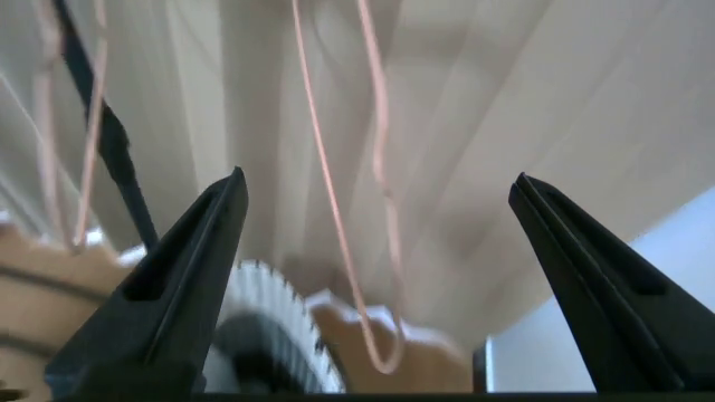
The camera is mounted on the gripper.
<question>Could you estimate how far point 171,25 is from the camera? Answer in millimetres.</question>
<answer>491 millimetres</answer>
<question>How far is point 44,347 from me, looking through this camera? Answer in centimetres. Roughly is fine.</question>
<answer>88 centimetres</answer>
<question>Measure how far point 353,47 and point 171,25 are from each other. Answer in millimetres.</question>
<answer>250 millimetres</answer>
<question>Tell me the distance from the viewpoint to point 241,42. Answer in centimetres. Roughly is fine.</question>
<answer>51 centimetres</answer>
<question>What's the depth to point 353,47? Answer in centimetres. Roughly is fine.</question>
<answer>50 centimetres</answer>
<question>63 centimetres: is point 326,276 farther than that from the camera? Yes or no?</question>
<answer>yes</answer>
